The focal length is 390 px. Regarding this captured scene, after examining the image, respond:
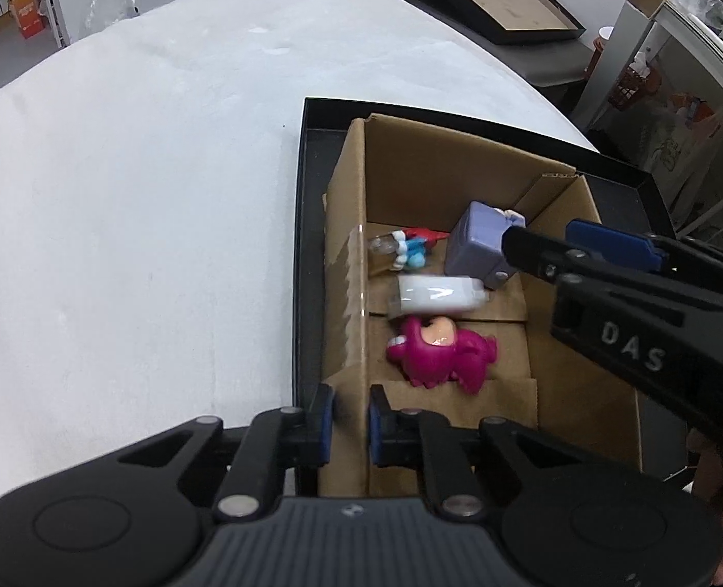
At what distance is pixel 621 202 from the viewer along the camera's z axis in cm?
36.3

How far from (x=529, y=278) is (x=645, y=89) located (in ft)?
1.736

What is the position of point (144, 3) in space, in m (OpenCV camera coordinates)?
(-0.764, -1.053, 0.907)

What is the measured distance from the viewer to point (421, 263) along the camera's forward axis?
9.77 inches

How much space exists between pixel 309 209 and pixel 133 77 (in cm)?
27.9

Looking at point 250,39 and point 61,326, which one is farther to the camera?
point 250,39

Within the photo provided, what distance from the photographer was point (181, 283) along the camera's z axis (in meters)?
0.240

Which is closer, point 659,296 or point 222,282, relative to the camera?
point 659,296

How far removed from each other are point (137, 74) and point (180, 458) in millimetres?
425

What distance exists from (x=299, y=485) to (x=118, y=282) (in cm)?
18.3

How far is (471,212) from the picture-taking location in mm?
241

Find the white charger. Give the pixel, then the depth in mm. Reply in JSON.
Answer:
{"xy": [440, 294], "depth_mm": 223}

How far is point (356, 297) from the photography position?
0.145 metres

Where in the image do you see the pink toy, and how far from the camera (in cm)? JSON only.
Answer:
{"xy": [437, 358], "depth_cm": 21.4}

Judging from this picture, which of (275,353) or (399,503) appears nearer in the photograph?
(399,503)

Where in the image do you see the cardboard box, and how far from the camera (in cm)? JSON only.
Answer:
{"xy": [349, 289], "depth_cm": 15.5}

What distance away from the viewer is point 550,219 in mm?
241

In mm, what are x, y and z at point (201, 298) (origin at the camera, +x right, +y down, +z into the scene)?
(-105, 3, 238)

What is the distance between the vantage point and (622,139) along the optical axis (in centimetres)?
72.6

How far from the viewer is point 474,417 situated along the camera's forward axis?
0.224m
